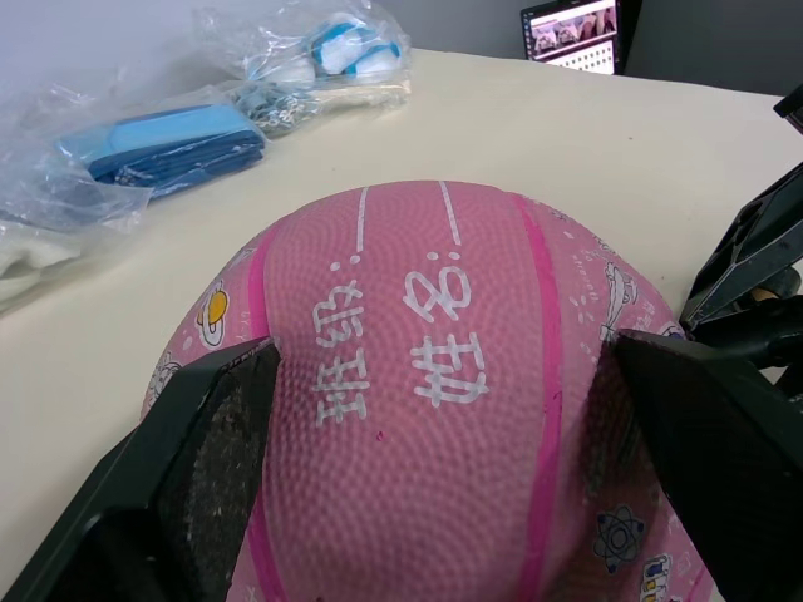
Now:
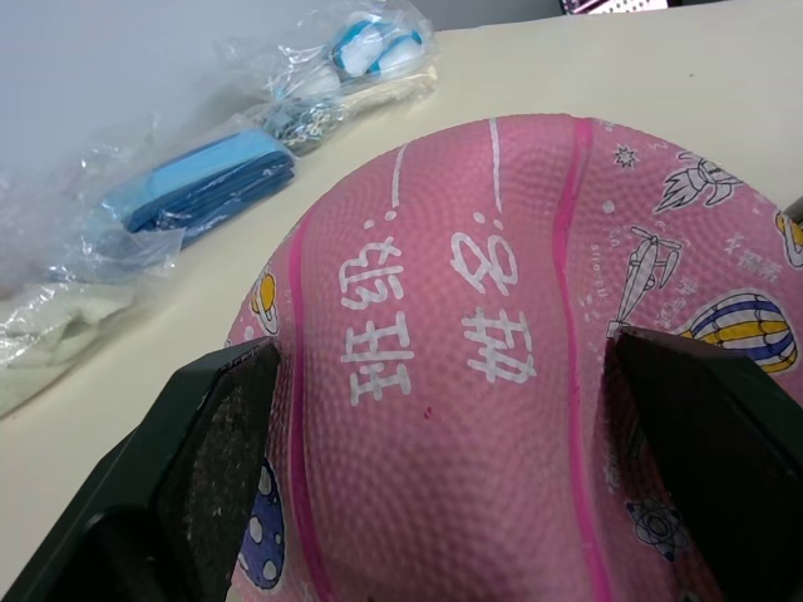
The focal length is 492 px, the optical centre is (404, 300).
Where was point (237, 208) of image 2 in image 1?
[201, 179]
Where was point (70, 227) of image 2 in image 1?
[22, 165]
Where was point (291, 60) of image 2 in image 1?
[270, 44]
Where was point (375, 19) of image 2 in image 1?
[359, 24]
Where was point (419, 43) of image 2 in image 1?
[397, 55]
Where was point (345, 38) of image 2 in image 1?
[327, 35]
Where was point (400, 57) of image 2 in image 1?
[377, 64]
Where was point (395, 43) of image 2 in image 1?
[374, 50]
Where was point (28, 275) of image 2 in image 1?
out of view
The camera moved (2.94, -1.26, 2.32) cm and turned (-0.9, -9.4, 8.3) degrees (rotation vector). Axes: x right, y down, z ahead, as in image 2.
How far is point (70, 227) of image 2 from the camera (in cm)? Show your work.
Same point in image 1: (22, 165)
Lens distortion: too large to triangulate
Depth ≈ 41.2 cm
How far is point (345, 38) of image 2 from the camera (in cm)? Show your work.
Same point in image 1: (327, 35)
Lens distortion: small
Corrected for the turn = (327, 35) rotated by (0.9, 9.4, -8.3) degrees = (370, 38)
Parallax in x = 370 - 345 = 25 px
Pixels from centre = 370 - 404 = -34 px
Depth = (focal length · move right - pixels from centre · move ahead) / parallax = (492 · 2.94 - (-34) · 2.32) / 25 = (1446.48 - (-78.88)) / 25 = 1525.36 / 25 = 61.0 cm
